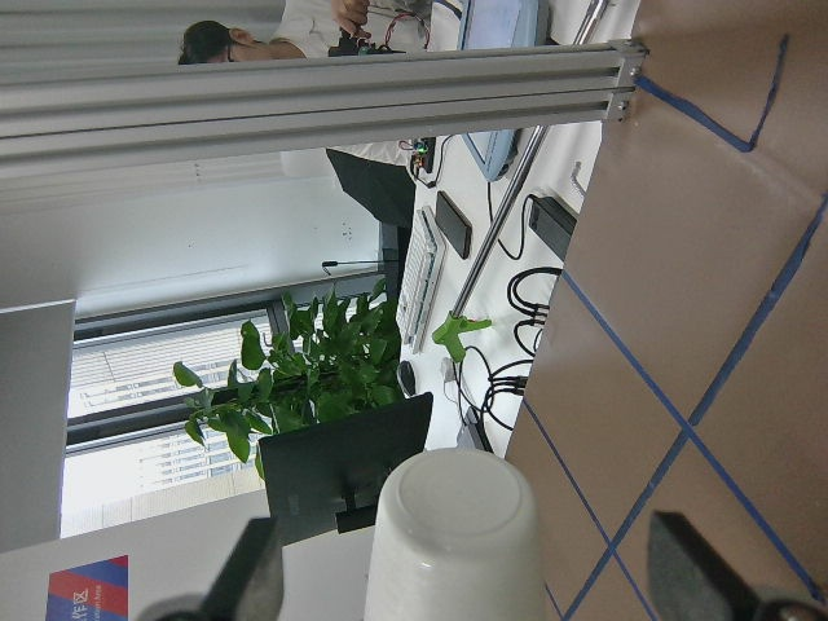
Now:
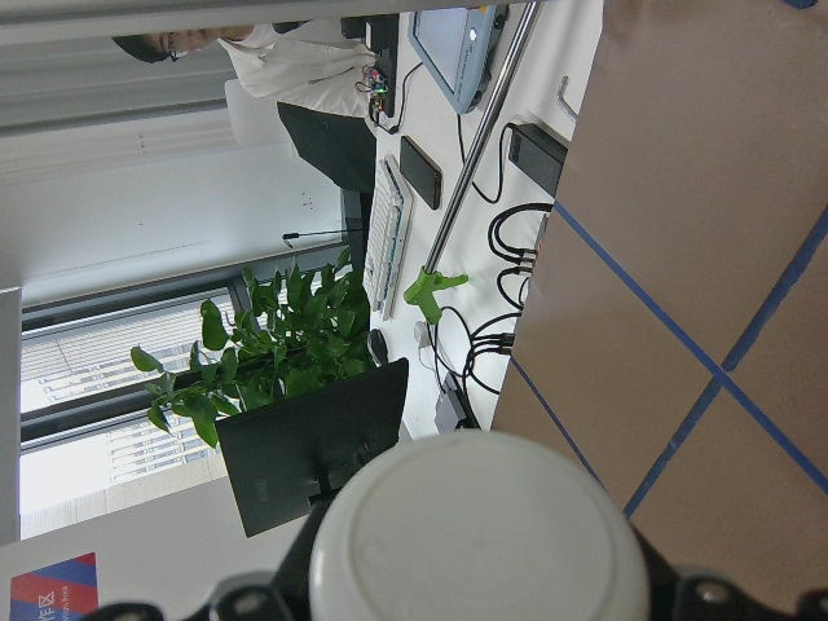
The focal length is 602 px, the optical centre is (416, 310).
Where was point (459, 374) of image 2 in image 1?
[479, 409]
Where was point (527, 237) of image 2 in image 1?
[542, 294]
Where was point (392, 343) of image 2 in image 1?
[420, 375]
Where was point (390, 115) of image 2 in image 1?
[428, 171]
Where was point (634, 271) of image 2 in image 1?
[623, 336]
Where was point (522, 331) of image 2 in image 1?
[533, 378]
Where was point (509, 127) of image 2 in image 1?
[530, 198]
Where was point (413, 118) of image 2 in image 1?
[449, 176]
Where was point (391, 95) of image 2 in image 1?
[430, 154]
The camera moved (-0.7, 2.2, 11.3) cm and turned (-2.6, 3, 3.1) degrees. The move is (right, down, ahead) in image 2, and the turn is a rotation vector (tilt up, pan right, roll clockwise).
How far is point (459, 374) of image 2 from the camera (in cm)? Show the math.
In image 1: (479, 409)
Lens distortion: small
With the camera's turn undone = (479, 409) rotated by (2.6, -3, -3.1) degrees = (451, 378)
Disparity in x = 451 - 459 = -8 px, too small to triangulate
Depth ≈ 115.1 cm
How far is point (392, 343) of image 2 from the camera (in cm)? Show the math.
In image 1: (420, 375)
Lens distortion: small
With the camera's turn undone = (420, 375) rotated by (2.6, -3, -3.1) degrees = (391, 348)
Disparity in y = 348 - 343 = 5 px, too small to triangulate
Depth ≈ 153.2 cm
